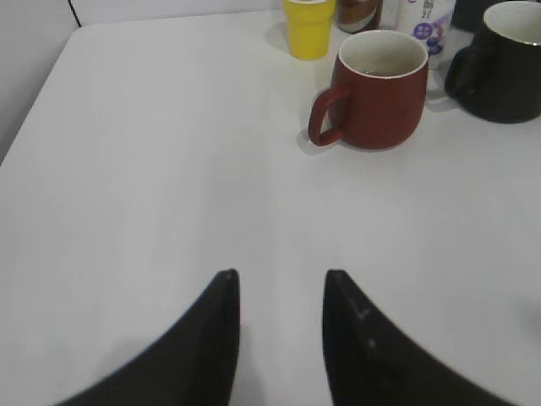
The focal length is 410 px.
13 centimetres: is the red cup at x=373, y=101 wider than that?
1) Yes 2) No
2) No

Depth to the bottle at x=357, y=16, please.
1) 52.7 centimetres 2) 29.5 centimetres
1) 52.7 centimetres

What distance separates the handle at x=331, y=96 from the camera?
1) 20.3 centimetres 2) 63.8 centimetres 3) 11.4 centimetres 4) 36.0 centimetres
4) 36.0 centimetres

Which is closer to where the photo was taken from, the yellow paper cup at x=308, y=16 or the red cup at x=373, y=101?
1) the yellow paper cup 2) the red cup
2) the red cup

